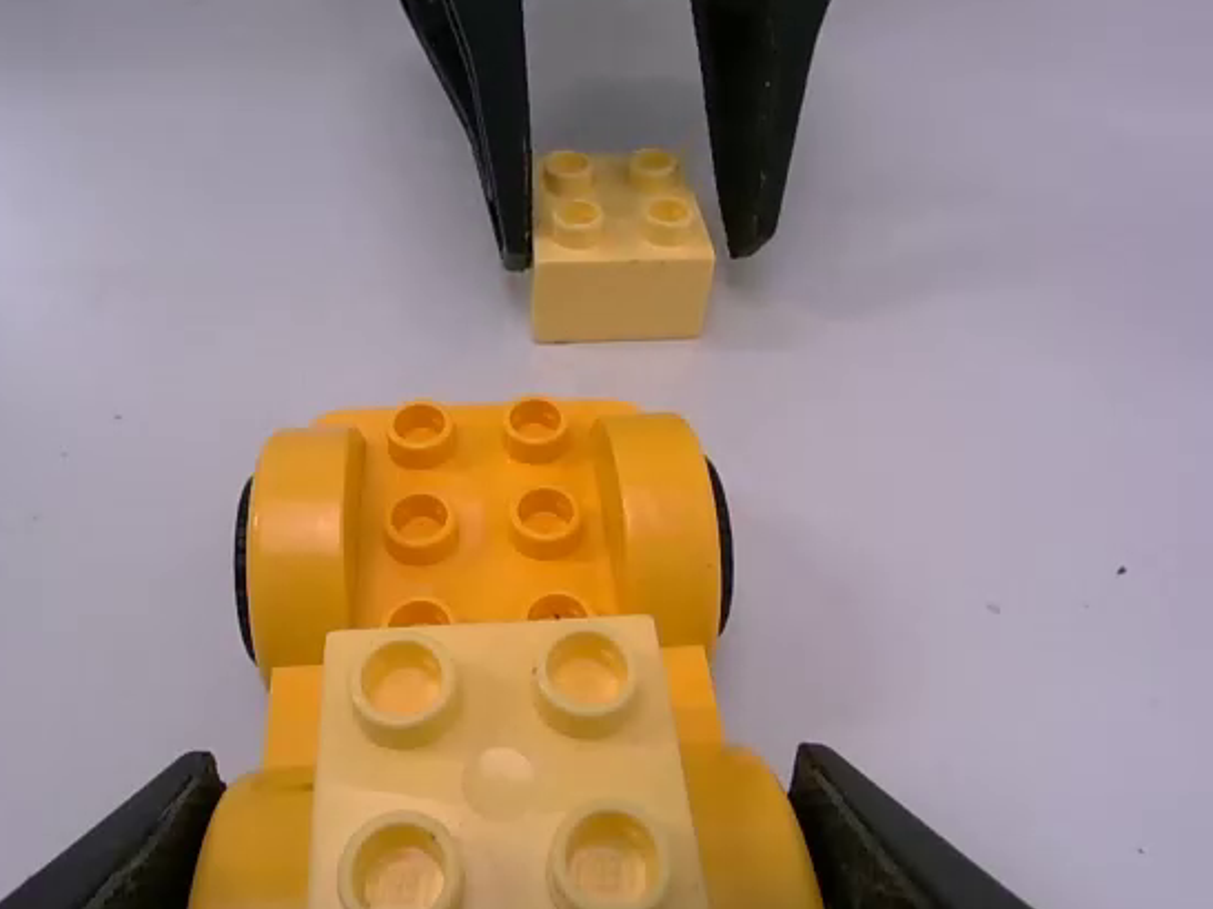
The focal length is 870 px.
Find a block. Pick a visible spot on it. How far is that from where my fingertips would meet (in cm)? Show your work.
Where the fingertips would meet: at (512, 801), depth ≈ 9.5 cm
Block: at (624, 256), depth ≈ 15.4 cm
Forward = object depth − fingertip depth = 15.4 − 9.5 = 5.9 cm
Right of the fingertips ≈ 2.0 cm
Down from the fingertips ≈ -7.5 cm
Straight-line distance = √(forward² + right² + down²) = √(5.9² + 2.0² + (-7.5)²) = 9.7 cm
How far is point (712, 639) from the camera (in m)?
0.105
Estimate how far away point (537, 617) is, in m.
0.104
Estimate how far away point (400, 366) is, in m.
0.164
